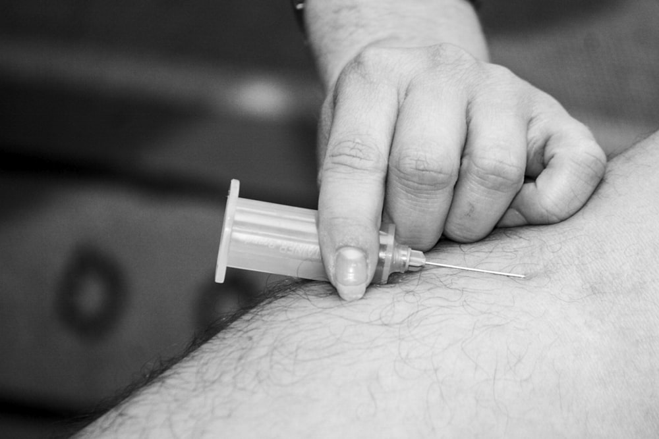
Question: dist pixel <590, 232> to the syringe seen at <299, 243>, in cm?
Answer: 8.7 cm.

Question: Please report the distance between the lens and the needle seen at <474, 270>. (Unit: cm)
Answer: 28.2 cm.

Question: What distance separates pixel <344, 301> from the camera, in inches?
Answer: 10.8 in.

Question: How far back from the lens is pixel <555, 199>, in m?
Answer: 0.295 m.

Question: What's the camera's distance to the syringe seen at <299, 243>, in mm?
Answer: 284 mm.

